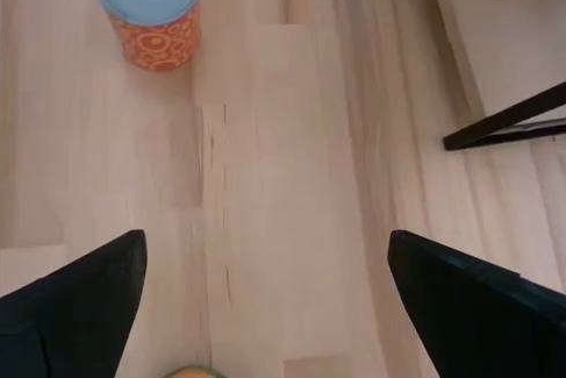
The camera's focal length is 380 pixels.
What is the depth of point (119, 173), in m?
0.259
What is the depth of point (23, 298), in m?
0.065
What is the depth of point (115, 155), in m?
0.261
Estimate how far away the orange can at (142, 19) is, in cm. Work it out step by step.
Physical span: about 5.5 cm
Edge pixels: (109, 19), (199, 19)
Span in pixels = 199 - 109 = 90 px
Depth = focal length * physical span / span in pixels = 380 * 5.5 / 90 = 23.2 cm
